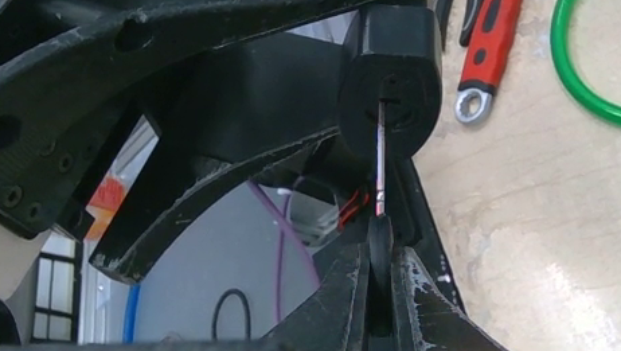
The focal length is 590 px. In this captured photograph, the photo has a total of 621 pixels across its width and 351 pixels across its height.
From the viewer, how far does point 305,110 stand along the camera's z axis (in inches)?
7.88

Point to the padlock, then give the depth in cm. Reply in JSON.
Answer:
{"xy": [390, 78], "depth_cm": 15.1}

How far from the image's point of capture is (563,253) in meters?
0.37

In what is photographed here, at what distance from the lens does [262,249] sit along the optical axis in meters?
0.61

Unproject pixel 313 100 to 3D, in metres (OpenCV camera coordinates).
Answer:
(0.002, -0.026, 0.201)

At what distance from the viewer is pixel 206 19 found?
13.6 cm

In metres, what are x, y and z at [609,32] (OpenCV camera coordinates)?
(0.213, -0.102, 0.388)

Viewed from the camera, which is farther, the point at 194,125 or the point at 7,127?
the point at 194,125

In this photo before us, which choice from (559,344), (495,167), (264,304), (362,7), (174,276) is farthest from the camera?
(174,276)

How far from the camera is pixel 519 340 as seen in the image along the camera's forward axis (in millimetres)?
376

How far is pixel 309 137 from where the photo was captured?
0.20m

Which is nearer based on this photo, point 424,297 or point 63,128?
point 424,297

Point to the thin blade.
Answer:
[381, 166]

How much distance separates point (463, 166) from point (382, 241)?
0.34 metres

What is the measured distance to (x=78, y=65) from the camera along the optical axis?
128mm

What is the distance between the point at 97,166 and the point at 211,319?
18.42 inches

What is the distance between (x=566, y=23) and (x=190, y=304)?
0.49 meters

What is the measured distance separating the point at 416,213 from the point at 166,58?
0.36m

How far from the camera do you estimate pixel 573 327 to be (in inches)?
13.78
